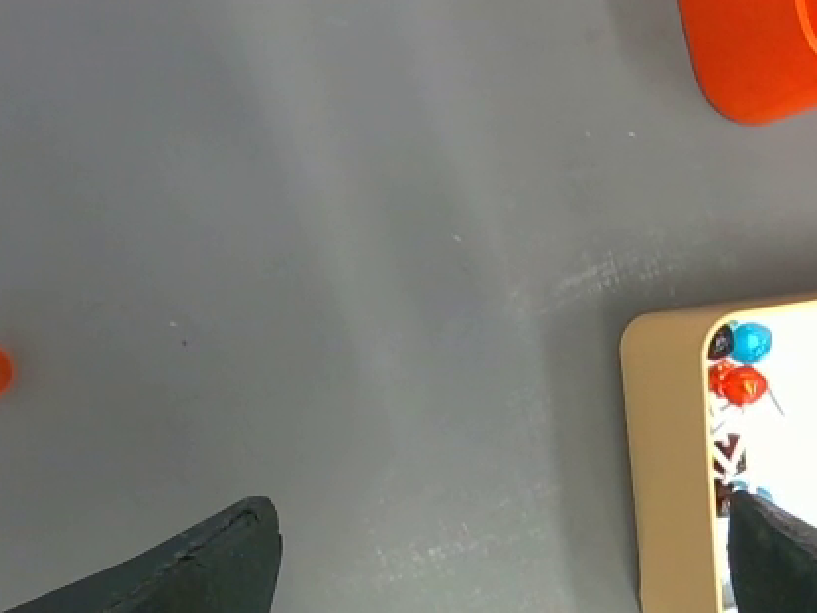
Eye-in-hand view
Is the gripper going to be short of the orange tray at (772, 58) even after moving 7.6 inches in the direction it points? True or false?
False.
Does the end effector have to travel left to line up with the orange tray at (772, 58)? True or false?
False.
